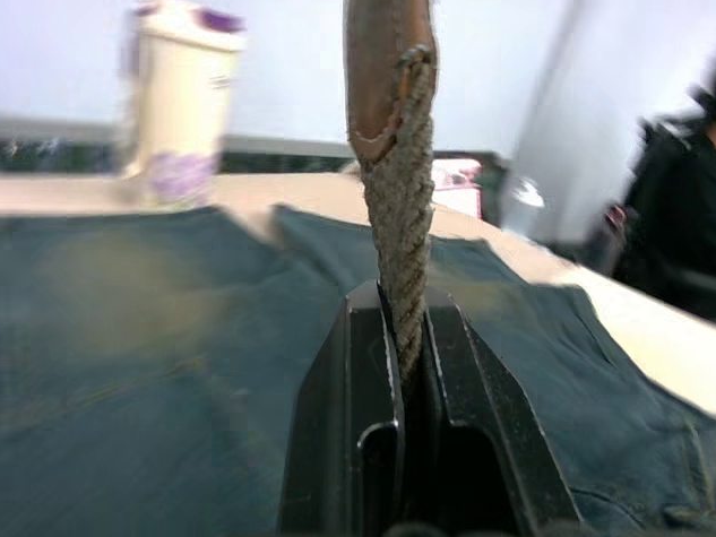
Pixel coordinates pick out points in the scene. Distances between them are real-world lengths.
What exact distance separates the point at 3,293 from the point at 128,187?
175mm

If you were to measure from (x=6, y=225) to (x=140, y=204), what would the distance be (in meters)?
0.107

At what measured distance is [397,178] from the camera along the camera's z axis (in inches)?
2.63

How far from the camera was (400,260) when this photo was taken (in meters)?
0.067

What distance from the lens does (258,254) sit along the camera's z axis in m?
0.378

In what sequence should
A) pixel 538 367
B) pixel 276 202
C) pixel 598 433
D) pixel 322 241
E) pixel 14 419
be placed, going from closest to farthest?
1. pixel 14 419
2. pixel 598 433
3. pixel 538 367
4. pixel 322 241
5. pixel 276 202

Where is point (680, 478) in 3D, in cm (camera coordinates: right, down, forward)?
(18.3, 11.9, 24.9)

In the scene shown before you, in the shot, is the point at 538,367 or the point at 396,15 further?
the point at 538,367

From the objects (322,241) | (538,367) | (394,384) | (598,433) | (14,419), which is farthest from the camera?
(322,241)

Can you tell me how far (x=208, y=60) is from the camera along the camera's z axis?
369 millimetres

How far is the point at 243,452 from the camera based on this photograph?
0.679 ft

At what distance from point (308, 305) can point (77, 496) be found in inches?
6.87

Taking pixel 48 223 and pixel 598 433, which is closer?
pixel 598 433

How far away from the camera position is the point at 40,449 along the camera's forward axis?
0.598ft

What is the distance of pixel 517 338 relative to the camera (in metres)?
0.363

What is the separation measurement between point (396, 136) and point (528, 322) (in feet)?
1.179

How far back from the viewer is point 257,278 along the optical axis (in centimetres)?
34.3

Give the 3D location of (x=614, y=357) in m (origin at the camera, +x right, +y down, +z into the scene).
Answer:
(0.218, 0.076, 0.374)

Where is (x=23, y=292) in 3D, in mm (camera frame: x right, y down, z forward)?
(-206, 15, 268)

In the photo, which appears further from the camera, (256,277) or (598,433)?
(256,277)

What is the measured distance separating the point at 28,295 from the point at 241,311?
12.8 cm

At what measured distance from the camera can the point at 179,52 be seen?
35.5cm

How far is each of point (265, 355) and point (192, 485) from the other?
0.300ft
